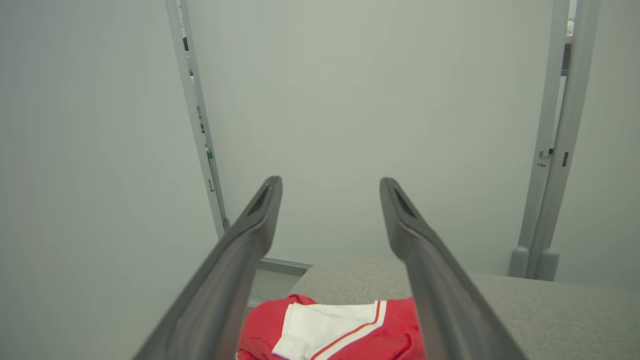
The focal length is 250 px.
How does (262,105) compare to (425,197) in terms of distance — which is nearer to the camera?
(425,197)

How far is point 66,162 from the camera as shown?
0.381 metres

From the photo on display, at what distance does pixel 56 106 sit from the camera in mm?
368

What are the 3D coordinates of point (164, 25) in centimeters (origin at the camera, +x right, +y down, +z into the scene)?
(-34.7, -32.4, 52.6)

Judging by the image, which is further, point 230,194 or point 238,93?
point 230,194

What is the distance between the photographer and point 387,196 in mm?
94

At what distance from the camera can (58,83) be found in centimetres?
37.1

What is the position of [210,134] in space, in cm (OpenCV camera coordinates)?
(-39.4, -13.1, 86.6)

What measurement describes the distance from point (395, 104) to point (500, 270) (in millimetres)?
546

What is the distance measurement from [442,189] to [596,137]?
339mm

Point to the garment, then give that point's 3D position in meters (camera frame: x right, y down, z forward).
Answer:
(325, 330), at (0.004, 0.168, 0.256)

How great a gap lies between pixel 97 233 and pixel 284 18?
0.658 meters

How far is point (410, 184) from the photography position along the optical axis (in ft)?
2.242

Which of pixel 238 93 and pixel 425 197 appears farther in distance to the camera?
pixel 238 93

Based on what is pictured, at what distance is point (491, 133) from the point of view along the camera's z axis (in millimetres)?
582

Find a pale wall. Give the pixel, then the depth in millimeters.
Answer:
(350,100), 672 millimeters

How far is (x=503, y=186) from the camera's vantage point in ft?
1.988

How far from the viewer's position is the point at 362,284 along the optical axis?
1.264ft

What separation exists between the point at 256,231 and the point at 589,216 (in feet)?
2.701
